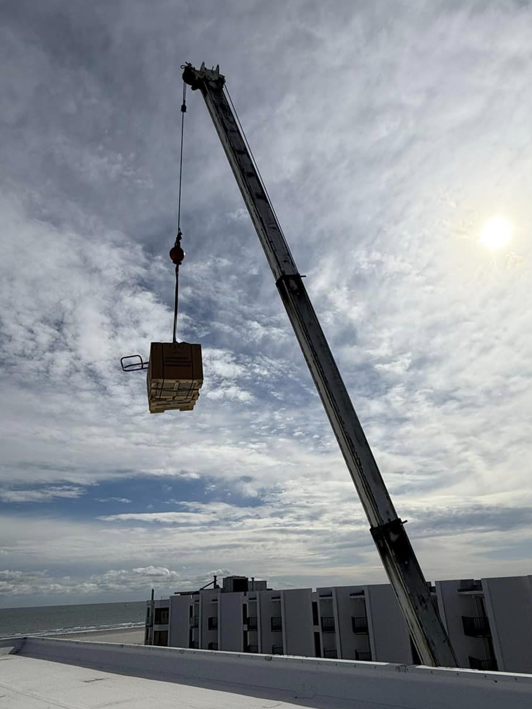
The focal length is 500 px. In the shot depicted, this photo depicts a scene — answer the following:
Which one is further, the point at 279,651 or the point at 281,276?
the point at 279,651

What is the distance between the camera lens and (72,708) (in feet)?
28.5

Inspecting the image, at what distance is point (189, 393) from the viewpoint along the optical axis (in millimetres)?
14774

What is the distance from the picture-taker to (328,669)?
848 centimetres

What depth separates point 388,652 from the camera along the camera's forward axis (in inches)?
1524

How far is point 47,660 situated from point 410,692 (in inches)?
573

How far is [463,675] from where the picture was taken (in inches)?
269

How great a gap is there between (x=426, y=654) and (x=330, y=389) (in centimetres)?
644

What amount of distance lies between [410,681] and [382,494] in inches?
184

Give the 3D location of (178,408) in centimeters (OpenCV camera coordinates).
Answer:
(-265, 172, 1533)

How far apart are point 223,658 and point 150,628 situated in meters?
57.2

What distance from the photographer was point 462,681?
6.79 m

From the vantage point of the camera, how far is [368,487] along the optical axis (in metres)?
11.8

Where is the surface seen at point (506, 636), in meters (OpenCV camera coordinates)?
(16.47, 19.38, 32.24)

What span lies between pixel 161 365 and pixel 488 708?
10498mm

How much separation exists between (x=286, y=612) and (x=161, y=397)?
130 feet

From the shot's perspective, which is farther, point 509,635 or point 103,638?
point 103,638

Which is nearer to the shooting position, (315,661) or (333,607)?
(315,661)

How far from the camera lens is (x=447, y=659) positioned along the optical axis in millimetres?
10261

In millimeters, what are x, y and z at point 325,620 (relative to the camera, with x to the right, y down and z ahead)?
(5569, 24816, 44314)

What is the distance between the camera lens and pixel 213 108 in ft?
58.9

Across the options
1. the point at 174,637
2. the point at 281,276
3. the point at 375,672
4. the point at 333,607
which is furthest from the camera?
the point at 174,637

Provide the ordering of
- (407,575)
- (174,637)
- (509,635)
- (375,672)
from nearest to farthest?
(375,672)
(407,575)
(509,635)
(174,637)
